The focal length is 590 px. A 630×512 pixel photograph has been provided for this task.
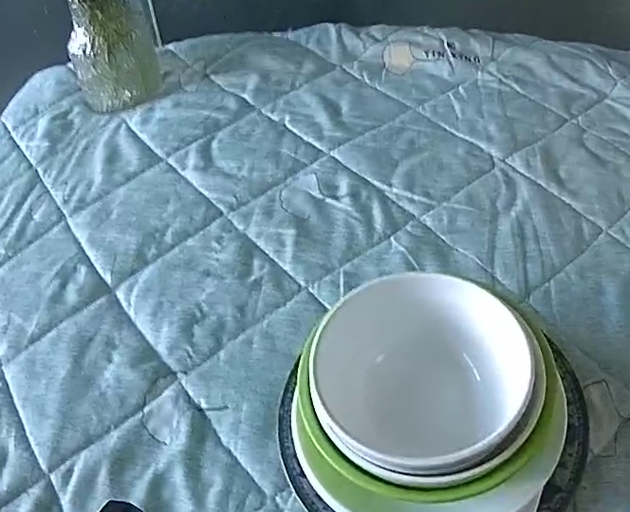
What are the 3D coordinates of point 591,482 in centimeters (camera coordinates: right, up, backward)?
(15.7, -12.7, -28.8)

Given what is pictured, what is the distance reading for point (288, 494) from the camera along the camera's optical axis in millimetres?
306

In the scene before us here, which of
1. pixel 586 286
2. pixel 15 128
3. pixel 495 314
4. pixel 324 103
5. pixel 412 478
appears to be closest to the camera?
pixel 412 478

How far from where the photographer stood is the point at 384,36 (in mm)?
611

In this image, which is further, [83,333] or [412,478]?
[83,333]

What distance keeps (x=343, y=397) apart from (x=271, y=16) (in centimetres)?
69.1

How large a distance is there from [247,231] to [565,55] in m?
0.39

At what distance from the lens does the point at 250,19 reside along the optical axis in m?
0.81

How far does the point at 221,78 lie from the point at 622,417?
0.50m

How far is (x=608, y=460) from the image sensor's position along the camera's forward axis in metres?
0.29

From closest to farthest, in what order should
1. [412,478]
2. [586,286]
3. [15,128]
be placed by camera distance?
[412,478] < [586,286] < [15,128]

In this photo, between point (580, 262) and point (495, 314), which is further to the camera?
point (580, 262)

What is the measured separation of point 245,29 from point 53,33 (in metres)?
0.28

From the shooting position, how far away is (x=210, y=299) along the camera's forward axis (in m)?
0.40

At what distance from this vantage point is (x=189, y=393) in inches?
14.12

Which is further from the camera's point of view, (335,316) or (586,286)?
(586,286)

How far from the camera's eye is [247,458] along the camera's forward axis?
323 millimetres

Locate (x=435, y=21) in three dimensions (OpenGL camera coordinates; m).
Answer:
(0.165, 0.346, -0.791)

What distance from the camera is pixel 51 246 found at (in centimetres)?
46.2

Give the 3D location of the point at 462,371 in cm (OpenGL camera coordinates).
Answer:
(7.3, -5.7, -28.0)

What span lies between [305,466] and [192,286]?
0.18 metres

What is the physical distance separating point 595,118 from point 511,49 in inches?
4.79

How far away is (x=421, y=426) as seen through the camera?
0.840 feet
